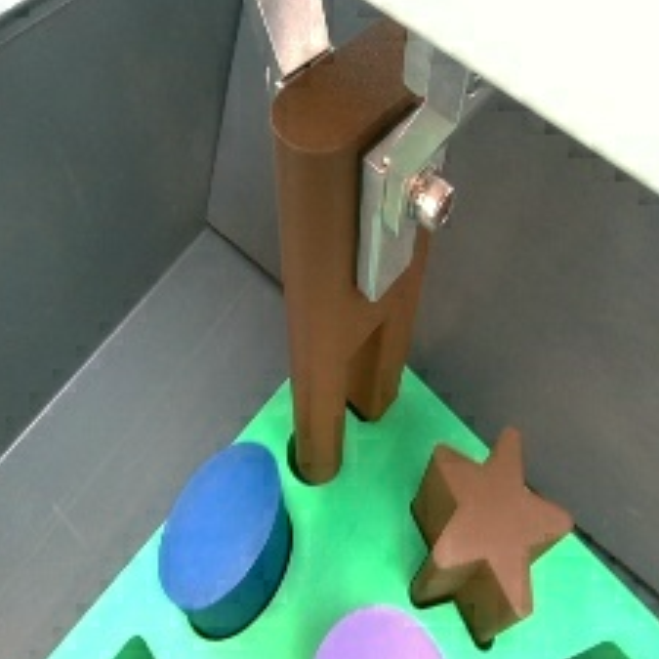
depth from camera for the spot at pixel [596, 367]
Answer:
About 24.8 cm
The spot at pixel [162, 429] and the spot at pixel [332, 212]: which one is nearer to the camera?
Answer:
The spot at pixel [332, 212]
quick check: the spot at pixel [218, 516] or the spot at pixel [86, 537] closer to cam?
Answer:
The spot at pixel [218, 516]
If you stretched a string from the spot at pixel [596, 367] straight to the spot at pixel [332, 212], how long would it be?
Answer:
About 19.8 cm
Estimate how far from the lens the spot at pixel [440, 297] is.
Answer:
About 28.2 cm
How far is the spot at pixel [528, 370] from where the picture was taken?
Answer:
About 26.4 cm
